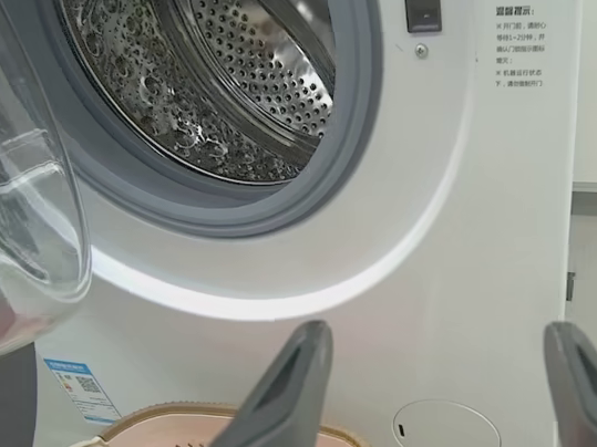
| the point at (508, 280) distance to camera (centimetres) | 39.1 |
| straight-line distance the drum @ (205, 47) to the point at (508, 280) (centimetres) | 62.2 |
| depth reading for the drum @ (205, 47) (centimetres) | 86.8 |
| Distance (the point at (554, 191), the point at (371, 240)) (centimetres) | 15.1 |
